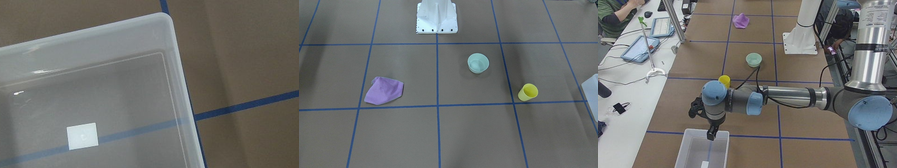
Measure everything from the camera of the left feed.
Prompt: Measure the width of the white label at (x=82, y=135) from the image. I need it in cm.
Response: around 4.4 cm

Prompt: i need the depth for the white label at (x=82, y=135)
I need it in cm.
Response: around 39.5 cm

